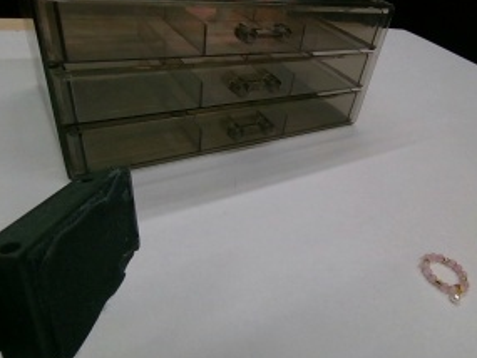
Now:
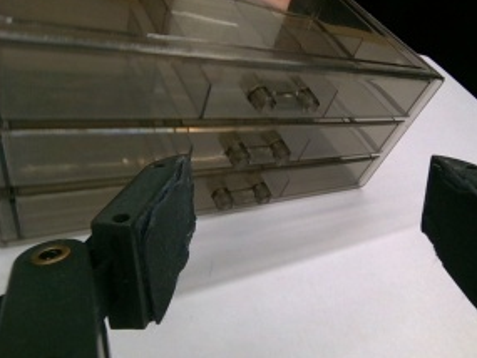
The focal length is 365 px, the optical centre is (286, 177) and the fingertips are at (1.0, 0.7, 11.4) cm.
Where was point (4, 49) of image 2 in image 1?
[67, 6]
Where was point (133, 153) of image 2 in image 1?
[159, 89]
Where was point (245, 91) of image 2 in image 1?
[233, 30]
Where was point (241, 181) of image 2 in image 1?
[247, 118]
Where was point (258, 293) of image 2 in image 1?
[275, 198]
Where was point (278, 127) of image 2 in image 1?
[266, 63]
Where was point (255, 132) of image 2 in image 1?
[248, 68]
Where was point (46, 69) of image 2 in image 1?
[94, 21]
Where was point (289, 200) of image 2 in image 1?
[292, 136]
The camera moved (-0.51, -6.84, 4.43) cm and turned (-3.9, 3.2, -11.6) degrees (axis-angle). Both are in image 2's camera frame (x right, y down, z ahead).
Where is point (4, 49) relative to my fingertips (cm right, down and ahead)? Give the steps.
Match in image 1: (67, 6)
Lens distortion: small
Corrected for the turn = (67, 6) rotated by (3.9, -3.2, 11.6) degrees = (74, -78)
Parallax in y = -78 − 49 = -127 px
Pixels from centre = -78 − 177 = -255 px
Depth = (focal length × move down − pixels from centre × move ahead) ÷ parallax = (365 × (-6.84) − (-255) × 4.43) ÷ (-127) = (-2496.6 − (-1129.65)) ÷ (-127) = -1366.95 ÷ (-127) = 10.8 cm
Right of the camera ≈ -8.5 cm
Down from the camera ≈ -3.9 cm
Offset = (right, down, depth) − fingertips = (-8.5, -3.9, 10.8) − (1.0, 0.7, 11.4) = (-9.5, -4.6, -0.6) cm
Between the fingers? no
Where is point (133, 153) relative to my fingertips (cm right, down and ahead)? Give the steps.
Match in image 1: (159, 89)
Lens distortion: small
Corrected for the turn = (159, 89) rotated by (3.9, -3.2, 11.6) degrees = (157, 33)
Parallax in y = 33 − 153 = -120 px
Pixels from centre = 33 − 177 = -144 px
Depth = (focal length × move down − pixels from centre × move ahead) ÷ parallax = (365 × (-6.84) − (-144) × 4.43) ÷ (-120) = (-2496.6 − (-637.92)) ÷ (-120) = -1858.68 ÷ (-120) = 15.5 cm
Right of the camera = (x − centre x) × depth ÷ focal length = (133 − 286) × 15.5 ÷ 365 = -6.5 cm
Down from the camera = (y − centre y) × depth ÷ focal length = (153 − 177) × 15.5 ÷ 365 = -1.0 cm
Offset = (right, down, depth) − fingertips = (-6.5, -1.0, 15.5) − (1.0, 0.7, 11.4) = (-7.5, -1.7, 4.1) cm
Between the fingers? no
